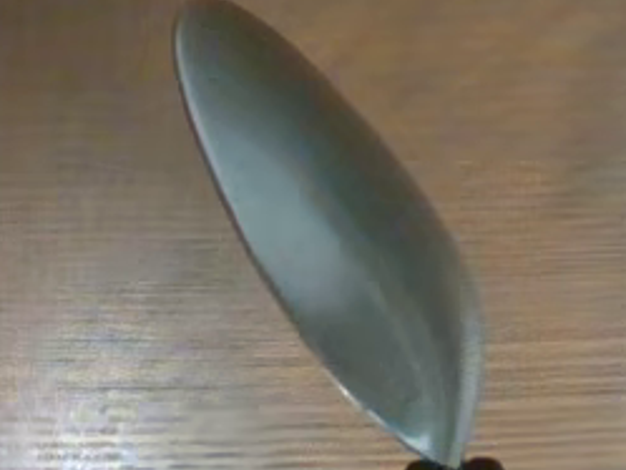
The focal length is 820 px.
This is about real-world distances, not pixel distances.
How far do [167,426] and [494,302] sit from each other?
5.8cm

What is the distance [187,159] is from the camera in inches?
4.71

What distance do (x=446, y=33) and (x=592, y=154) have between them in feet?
0.087

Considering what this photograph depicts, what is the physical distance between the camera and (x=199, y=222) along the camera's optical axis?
0.124 m

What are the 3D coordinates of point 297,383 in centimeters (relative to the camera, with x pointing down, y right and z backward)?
(2.4, -0.2, -13.4)

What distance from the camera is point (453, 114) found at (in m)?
0.111

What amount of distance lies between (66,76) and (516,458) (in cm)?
9.1

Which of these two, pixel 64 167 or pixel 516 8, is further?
pixel 64 167

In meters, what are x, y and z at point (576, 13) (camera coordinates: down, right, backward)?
(-0.029, 0.034, -0.102)

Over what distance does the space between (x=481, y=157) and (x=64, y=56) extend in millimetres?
58

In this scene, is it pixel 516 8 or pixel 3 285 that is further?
pixel 3 285

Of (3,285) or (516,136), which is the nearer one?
(516,136)

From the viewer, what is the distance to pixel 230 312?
0.130 meters

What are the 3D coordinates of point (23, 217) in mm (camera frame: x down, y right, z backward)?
(-3, -41, -128)

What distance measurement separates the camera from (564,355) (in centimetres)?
12.5

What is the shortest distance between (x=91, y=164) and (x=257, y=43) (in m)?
0.031

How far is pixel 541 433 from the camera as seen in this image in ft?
0.432

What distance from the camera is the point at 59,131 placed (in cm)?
12.1

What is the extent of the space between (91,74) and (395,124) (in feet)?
0.136

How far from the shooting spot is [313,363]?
13.2 cm

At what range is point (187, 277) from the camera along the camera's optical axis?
12.8 centimetres
